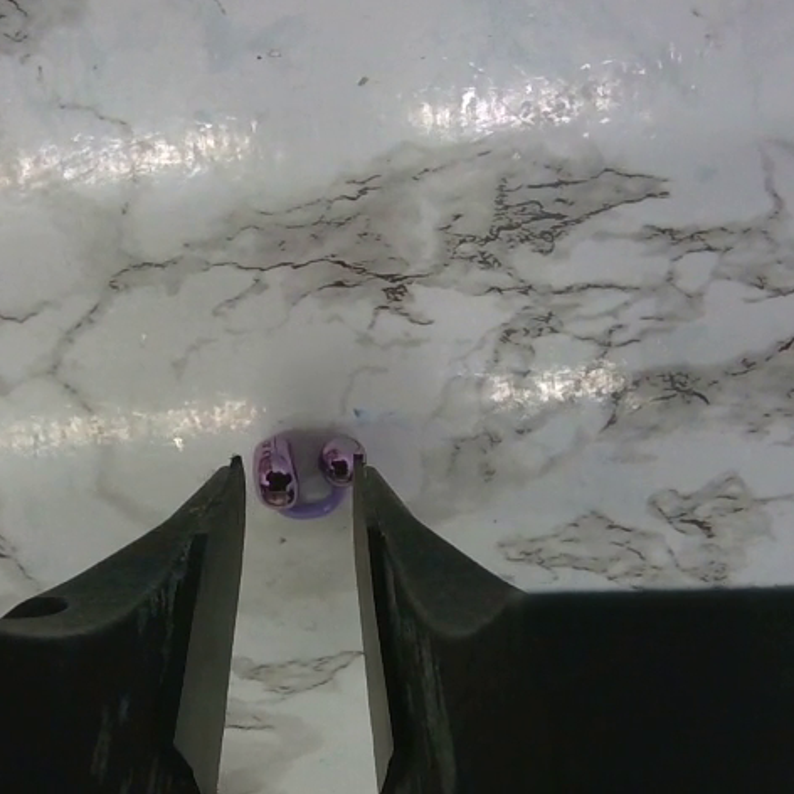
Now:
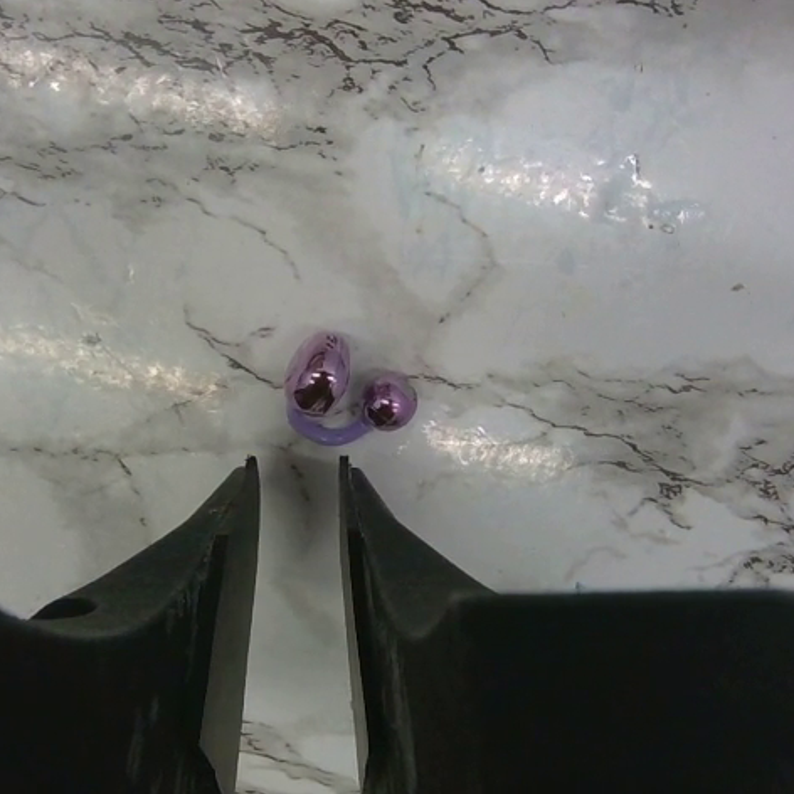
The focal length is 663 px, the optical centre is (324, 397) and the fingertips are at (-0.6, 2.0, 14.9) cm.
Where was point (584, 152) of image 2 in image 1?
[171, 13]
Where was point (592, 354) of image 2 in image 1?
[263, 192]
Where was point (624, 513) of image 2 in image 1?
[365, 329]
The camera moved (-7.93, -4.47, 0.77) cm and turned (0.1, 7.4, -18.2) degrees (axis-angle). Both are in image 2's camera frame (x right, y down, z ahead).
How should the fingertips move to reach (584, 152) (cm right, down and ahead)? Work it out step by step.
In image 1: (171, 13)
Lens distortion: small
Without the rotation = (171, 13) rotated by (-0.1, -7.4, 18.2) degrees = (213, -39)
Parallax in x = 213 - 584 = -371 px
Pixels from centre = 213 - 324 = -111 px
Depth = (focal length · move right - pixels from centre · move ahead) / parallax = (663 · (-7.93) - (-111) · 0.77) / (-371) = (-5257.59 - (-85.47)) / (-371) = -5172.12 / (-371) = 13.9 cm
Right of the camera = (x - centre x) · depth / focal length = (584 - 324) · 13.9 / 663 = 5.5 cm
Down from the camera = (y - centre y) · depth / focal length = (152 - 397) · 13.9 / 663 = -5.1 cm
Offset = (right, down, depth) - fingertips = (5.5, -5.1, 13.9) - (-0.6, 2.0, 14.9) = (6.1, -7.1, -1.0) cm
Between the fingers? no
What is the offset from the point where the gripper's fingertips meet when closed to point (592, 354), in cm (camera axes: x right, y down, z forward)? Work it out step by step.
In image 1: (263, 192)
Lens distortion: small
Without the rotation = (263, 192) rotated by (-0.1, -7.4, 18.2) degrees = (245, 168)
Parallax in x = 245 - 592 = -347 px
Pixels from centre = 245 - 324 = -79 px
Depth = (focal length · move right - pixels from centre · move ahead) / parallax = (663 · (-7.93) - (-79) · 0.77) / (-347) = (-5257.59 - (-60.83)) / (-347) = -5196.76 / (-347) = 15.0 cm
Right of the camera = (x - centre x) · depth / focal length = (592 - 324) · 15.0 / 663 = 6.1 cm
Down from the camera = (y - centre y) · depth / focal length = (354 - 397) · 15.0 / 663 = -1.0 cm
Offset = (right, down, depth) - fingertips = (6.1, -1.0, 15.0) - (-0.6, 2.0, 14.9) = (6.7, -3.0, 0.1) cm
Between the fingers? no
